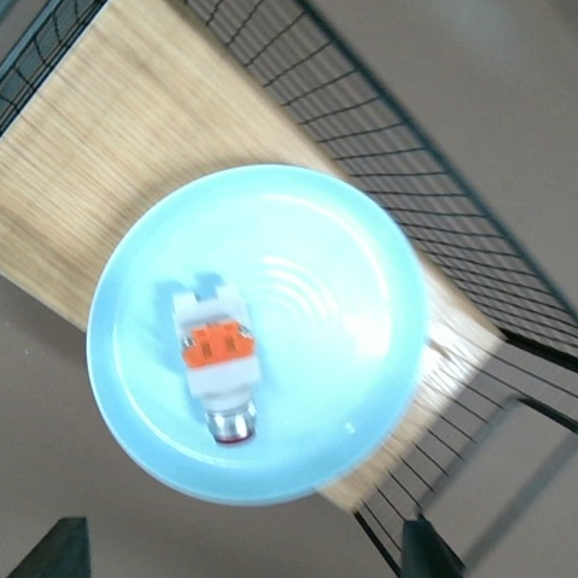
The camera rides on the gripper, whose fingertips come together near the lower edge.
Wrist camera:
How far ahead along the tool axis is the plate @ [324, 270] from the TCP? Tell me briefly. 15.0 centimetres along the approach axis.
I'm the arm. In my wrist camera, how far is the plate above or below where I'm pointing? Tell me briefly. Approximately 9.0 centimetres up.
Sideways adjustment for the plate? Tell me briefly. Looks like 3.5 centimetres right.
